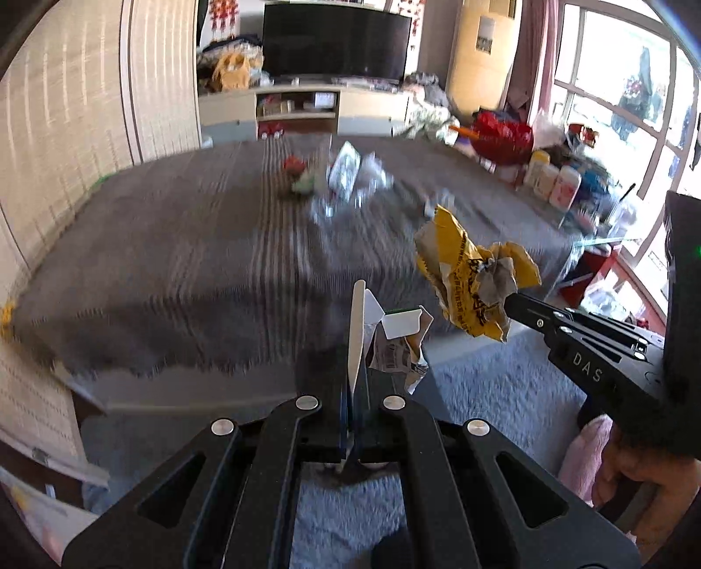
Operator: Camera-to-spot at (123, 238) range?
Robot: approximately 0.9 ft
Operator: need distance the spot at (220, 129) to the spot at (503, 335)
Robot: approximately 5.6 ft
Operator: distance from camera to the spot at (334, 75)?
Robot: approximately 5.0 ft
